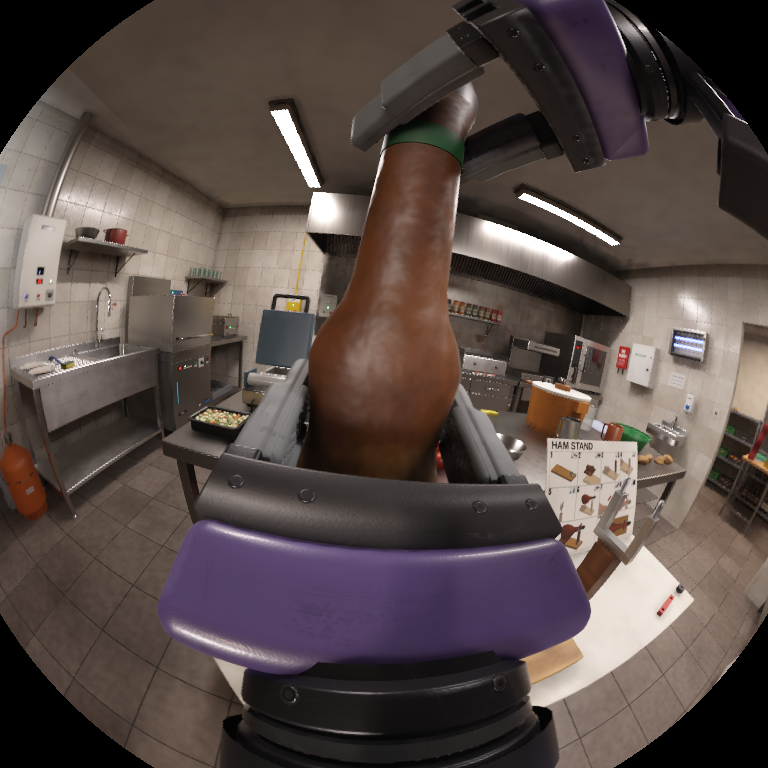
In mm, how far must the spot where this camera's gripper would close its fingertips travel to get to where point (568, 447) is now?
618

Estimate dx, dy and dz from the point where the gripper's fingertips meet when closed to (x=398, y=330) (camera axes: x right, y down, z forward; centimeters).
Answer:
(0.9, -2.6, -4.9)

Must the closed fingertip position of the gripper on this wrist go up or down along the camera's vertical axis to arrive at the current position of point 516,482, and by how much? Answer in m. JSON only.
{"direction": "down", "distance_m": 0.030}

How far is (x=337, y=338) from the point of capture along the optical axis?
108mm

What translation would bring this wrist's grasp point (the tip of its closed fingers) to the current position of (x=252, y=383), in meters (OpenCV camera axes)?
(-0.489, -0.006, 0.776)

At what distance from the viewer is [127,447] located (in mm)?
1349

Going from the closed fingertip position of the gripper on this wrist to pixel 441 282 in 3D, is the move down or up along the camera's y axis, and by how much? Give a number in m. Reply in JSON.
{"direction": "up", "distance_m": 0.049}

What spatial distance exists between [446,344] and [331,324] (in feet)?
0.164

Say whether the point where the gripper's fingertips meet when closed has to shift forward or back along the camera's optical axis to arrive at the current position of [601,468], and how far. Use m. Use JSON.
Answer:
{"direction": "forward", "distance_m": 0.382}

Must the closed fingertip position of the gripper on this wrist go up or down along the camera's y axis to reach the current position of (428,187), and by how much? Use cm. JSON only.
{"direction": "up", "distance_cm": 9.1}

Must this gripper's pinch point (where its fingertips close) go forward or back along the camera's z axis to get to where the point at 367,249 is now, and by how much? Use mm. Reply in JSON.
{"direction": "back", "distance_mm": 47}

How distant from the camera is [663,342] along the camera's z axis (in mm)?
1840

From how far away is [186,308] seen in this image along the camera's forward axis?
1.804m

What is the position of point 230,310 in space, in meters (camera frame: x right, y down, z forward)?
(-2.056, -0.985, 3.121)

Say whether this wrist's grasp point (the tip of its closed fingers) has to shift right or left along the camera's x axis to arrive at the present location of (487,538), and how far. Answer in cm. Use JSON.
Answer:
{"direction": "right", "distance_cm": 2.8}

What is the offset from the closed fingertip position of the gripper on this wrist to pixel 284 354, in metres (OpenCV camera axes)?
(-0.375, -0.117, 0.822)

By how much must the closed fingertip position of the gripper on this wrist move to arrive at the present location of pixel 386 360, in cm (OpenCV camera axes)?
(0.5, -1.4, -4.9)

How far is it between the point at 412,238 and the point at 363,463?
0.099m

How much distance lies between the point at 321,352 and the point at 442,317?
5.4 cm

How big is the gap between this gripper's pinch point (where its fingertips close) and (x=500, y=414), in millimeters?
1373
